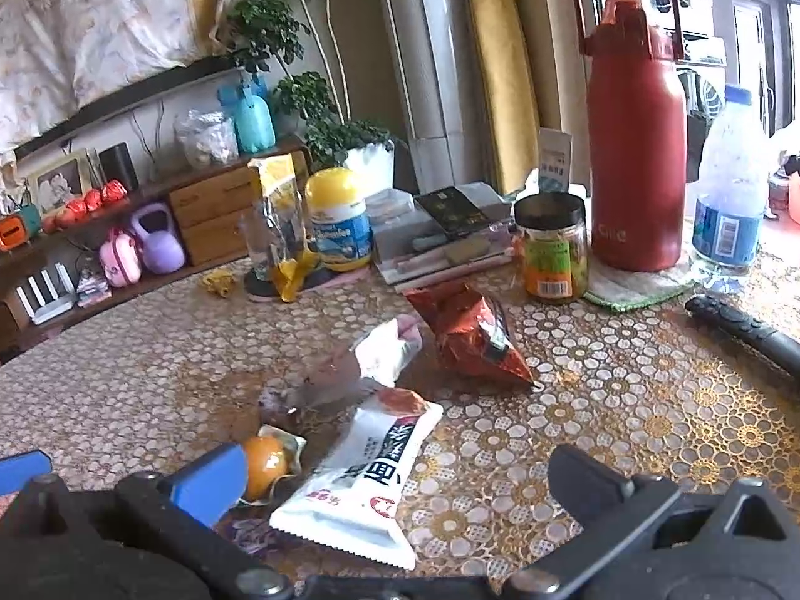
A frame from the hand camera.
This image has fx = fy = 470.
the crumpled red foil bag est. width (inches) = 2
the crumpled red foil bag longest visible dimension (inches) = 3
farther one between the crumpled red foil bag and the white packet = crumpled red foil bag
